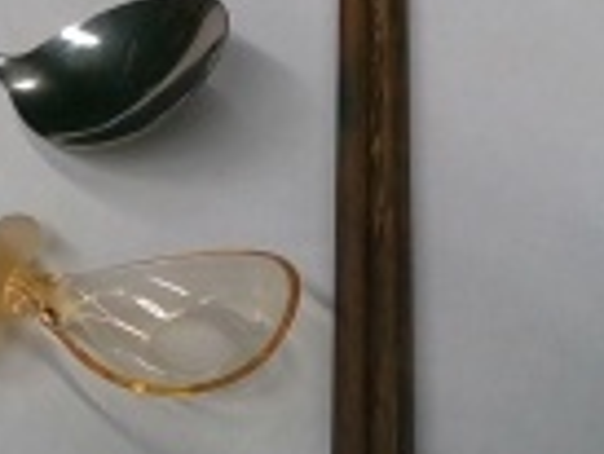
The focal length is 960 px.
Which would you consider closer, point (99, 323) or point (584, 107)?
point (99, 323)

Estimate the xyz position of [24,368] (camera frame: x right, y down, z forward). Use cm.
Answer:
(-4.6, 2.3, 15.6)

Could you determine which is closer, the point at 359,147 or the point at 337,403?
the point at 337,403

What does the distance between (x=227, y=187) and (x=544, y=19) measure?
0.072 m

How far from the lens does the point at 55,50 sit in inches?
7.11

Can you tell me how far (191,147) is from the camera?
17.9 centimetres

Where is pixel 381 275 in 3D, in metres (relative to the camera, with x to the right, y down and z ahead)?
(0.013, 0.008, 0.158)

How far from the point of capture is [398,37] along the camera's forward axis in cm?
18.6

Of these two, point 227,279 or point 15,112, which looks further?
point 15,112

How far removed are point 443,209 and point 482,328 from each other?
24 millimetres

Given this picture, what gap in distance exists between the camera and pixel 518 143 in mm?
175

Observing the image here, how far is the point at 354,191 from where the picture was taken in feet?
0.550

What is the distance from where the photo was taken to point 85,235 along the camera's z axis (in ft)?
0.554

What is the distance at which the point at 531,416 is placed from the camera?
14.7 centimetres

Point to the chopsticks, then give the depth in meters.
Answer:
(372, 337), 0.153 meters

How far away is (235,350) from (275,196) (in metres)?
0.032

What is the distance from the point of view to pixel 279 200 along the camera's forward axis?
0.171m
